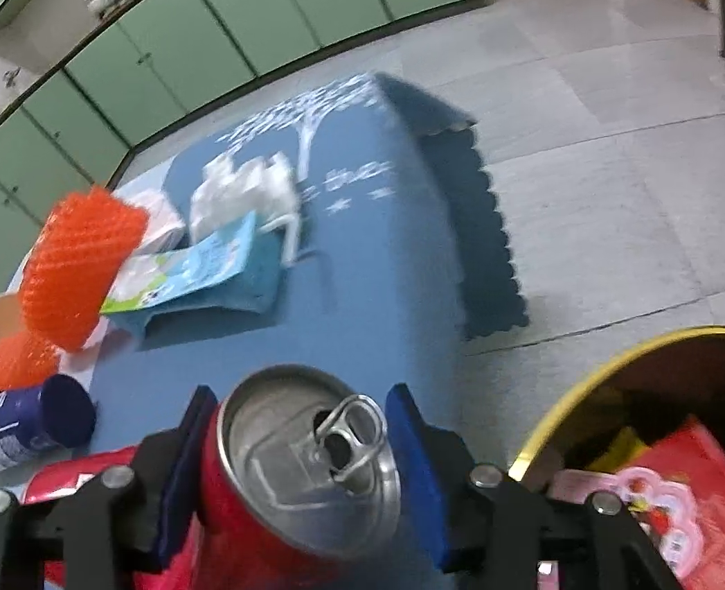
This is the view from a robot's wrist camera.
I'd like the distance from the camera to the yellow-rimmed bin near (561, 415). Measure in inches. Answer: 7 inches
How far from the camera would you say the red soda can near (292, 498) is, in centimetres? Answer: 8 centimetres
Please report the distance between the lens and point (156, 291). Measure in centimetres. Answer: 24 centimetres
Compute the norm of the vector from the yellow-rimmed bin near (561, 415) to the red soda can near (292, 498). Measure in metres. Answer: 0.14 metres
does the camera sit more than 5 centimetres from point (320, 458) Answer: Yep
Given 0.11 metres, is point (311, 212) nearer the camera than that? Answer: Nope
